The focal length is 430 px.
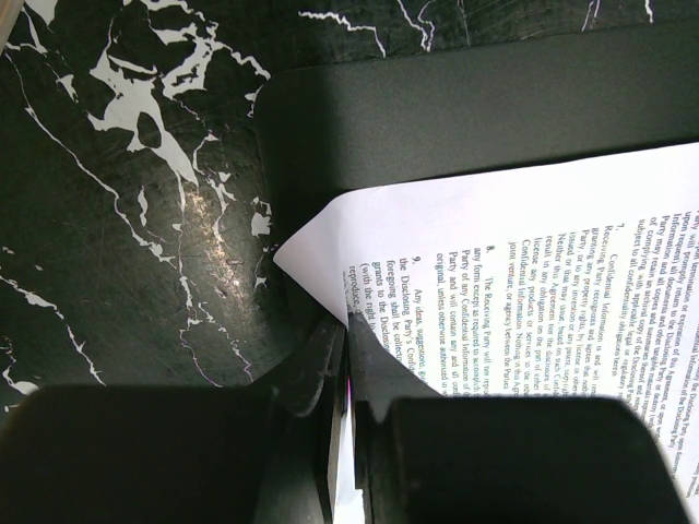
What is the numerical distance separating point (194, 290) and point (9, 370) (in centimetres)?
7.2

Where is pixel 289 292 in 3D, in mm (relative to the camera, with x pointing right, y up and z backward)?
(-21, -9, -147)

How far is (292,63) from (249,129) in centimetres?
2.2

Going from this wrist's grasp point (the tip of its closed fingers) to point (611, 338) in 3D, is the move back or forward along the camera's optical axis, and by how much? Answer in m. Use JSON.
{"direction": "forward", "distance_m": 0.021}

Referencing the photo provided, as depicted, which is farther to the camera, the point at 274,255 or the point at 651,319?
the point at 651,319

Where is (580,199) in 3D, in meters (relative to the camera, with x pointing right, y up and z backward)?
(0.078, 0.023, -0.144)

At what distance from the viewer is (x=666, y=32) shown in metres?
0.126

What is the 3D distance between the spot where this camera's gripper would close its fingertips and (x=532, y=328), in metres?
0.073

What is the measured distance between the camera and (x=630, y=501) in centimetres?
2.9

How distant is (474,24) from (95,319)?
0.151 metres

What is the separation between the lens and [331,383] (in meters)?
0.086

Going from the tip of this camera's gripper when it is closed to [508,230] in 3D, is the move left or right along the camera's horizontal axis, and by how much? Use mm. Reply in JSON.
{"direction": "right", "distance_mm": 56}

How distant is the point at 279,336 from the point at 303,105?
7.9cm

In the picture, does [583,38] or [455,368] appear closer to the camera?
[583,38]

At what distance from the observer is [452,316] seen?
0.515 ft

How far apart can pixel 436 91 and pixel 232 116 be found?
0.198 ft

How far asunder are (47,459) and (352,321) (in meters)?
0.102

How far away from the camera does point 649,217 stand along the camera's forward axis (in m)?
0.150

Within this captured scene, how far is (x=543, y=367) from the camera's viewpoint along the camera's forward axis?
0.172 meters

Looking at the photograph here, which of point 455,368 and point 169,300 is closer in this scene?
point 169,300

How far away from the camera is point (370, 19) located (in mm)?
117

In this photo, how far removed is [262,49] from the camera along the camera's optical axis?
0.117m

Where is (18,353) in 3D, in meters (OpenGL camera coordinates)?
(-0.114, -0.030, -0.144)

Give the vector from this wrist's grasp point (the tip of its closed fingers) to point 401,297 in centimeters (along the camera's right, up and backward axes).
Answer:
(2.0, 0.8, -0.2)

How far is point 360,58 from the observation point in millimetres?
120
